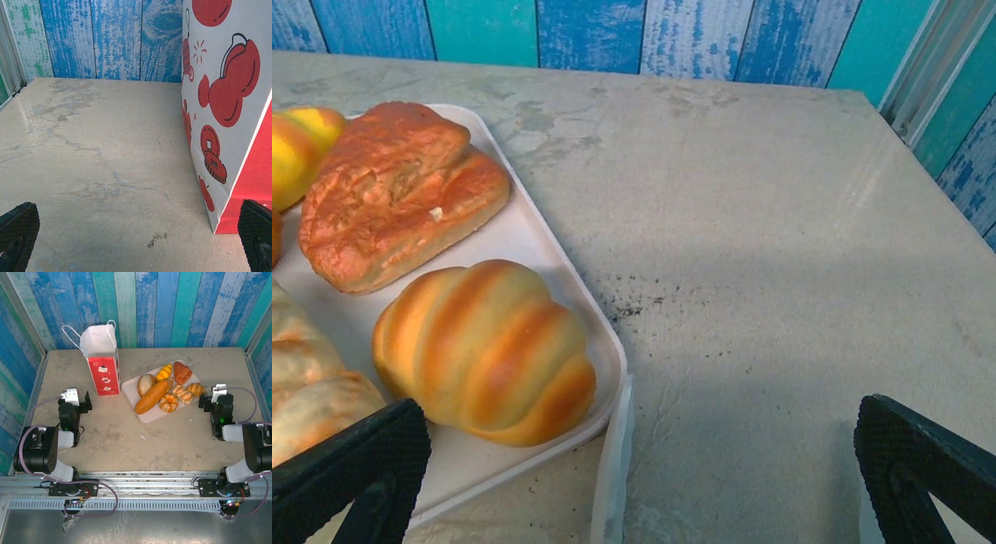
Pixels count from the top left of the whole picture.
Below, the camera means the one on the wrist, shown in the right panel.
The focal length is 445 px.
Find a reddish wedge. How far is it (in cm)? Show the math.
Position in the image: (397, 193)
Endpoints: (300, 247), (470, 140)
Size in pixels = √((470 − 300)² + (247 − 140)²) = 201 px
Real size ≈ 9.7 cm
Depth = focal length × real size / size in pixels = 445 × 9.7 / 201 = 21.5 cm
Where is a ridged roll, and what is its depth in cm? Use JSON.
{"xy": [487, 352], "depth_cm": 15.2}
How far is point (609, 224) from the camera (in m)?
0.267
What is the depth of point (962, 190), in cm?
38.9
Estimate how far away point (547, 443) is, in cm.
16.9
